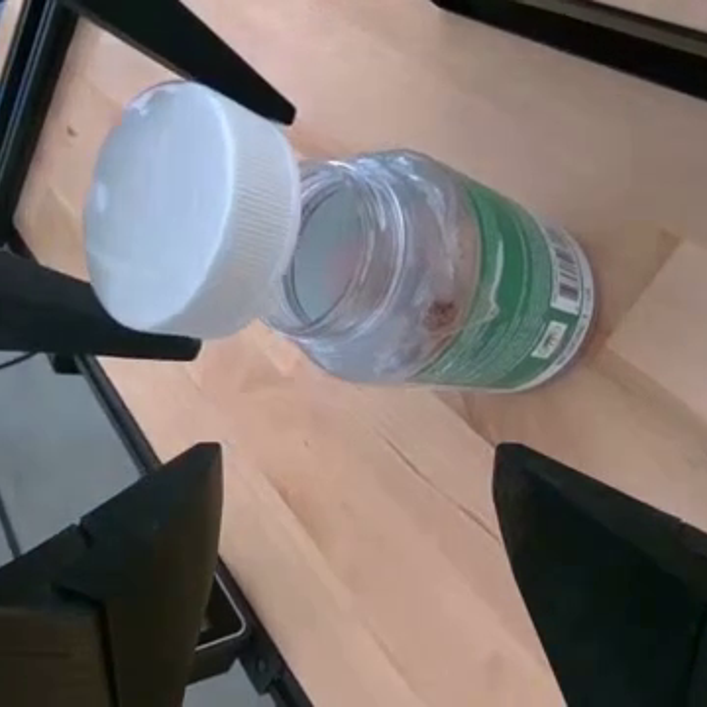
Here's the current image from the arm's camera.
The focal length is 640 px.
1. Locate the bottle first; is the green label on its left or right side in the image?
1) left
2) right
2
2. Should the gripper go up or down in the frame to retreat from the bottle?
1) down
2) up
1
